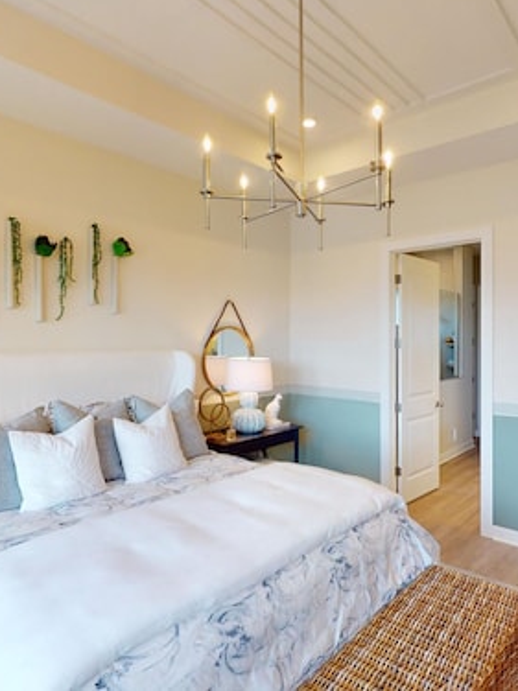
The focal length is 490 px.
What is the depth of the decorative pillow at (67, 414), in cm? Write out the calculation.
Opposite edges: (46, 414), (88, 414)
Real size ~ 22.4 cm
Size in pixels = 88 - 46 = 42 px
Distance from the camera = focal length * real size / size in pixels = 490 * 22.4 / 42 = 261.3 cm
